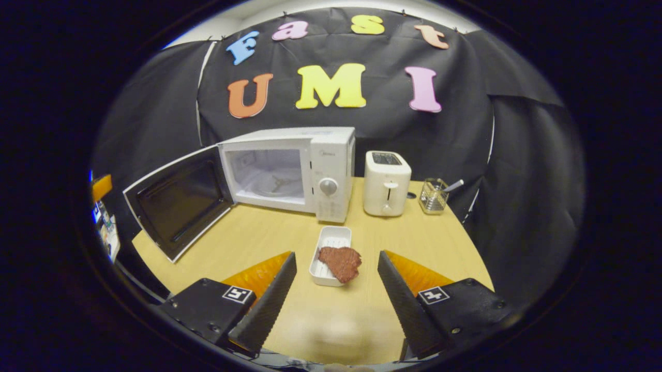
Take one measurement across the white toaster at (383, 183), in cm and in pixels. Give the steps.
True size ≈ 12.6 cm
Edge pixels: (364, 182), (408, 185)
Size in the image = √((408 − 364)² + (185 − 182)²) = 44 px
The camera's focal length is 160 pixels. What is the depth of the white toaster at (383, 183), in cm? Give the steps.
Distance from the camera = focal length × true size ÷ size in the image = 160 × 12.6 ÷ 44 = 45.8 cm
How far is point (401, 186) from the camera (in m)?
0.436
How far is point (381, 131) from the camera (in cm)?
74.6
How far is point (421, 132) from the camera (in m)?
0.697
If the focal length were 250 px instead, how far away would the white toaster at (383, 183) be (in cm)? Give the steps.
Distance from the camera = focal length × true size ÷ size in the image = 250 × 12.6 ÷ 44 = 71.6 cm
